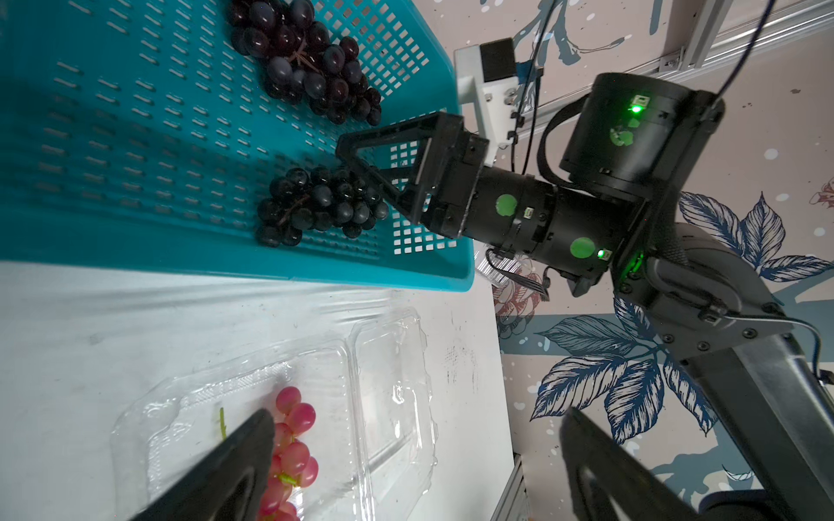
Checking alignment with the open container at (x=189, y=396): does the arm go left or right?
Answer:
left
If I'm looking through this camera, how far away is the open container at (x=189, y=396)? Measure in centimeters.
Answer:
18.3
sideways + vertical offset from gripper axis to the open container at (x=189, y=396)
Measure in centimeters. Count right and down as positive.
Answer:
(-14.2, 6.9)
